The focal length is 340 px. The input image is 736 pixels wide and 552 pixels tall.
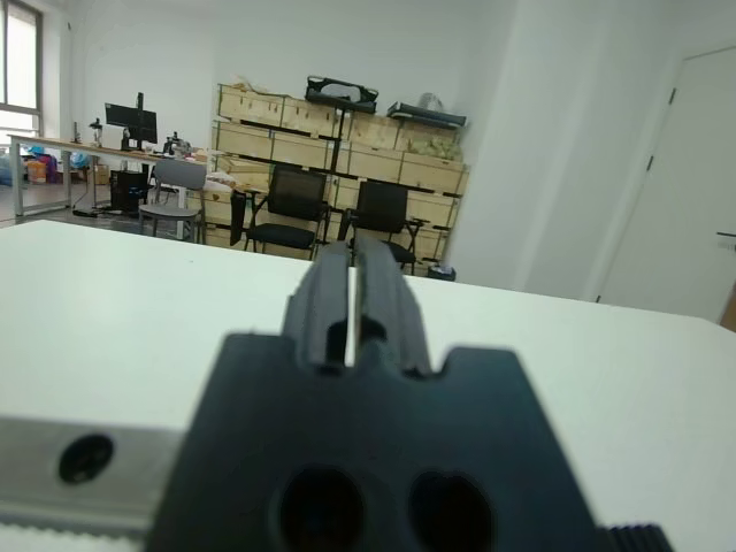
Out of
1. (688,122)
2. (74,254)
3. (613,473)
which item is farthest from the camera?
(688,122)

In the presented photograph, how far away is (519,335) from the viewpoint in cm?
48.0

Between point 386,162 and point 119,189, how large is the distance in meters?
2.45

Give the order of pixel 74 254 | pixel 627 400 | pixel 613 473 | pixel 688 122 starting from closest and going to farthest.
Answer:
pixel 613 473 < pixel 627 400 < pixel 74 254 < pixel 688 122

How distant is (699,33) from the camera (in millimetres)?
1984

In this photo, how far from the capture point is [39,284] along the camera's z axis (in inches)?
14.84

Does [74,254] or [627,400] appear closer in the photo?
[627,400]

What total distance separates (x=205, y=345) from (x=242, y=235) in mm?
2423

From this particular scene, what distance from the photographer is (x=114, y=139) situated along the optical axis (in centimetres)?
301.5

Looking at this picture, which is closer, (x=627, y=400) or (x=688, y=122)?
(x=627, y=400)

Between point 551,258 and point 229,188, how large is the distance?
252.4 centimetres

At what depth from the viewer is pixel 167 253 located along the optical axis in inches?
22.04

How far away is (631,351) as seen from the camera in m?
0.49

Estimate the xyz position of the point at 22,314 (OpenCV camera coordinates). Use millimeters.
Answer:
(-312, 34, 316)

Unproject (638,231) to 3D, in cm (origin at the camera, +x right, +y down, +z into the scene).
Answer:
(191.2, -31.1, 222.5)

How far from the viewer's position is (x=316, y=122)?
288.3cm

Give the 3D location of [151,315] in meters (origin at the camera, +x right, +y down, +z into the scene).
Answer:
(-0.212, 0.040, 0.359)

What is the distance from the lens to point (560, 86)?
93.21 inches

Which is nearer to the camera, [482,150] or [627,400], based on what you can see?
[627,400]

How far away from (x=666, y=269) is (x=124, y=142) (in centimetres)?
419.9

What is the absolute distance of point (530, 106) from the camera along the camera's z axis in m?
2.43

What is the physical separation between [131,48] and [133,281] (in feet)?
13.56

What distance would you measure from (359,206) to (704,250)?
207.1cm
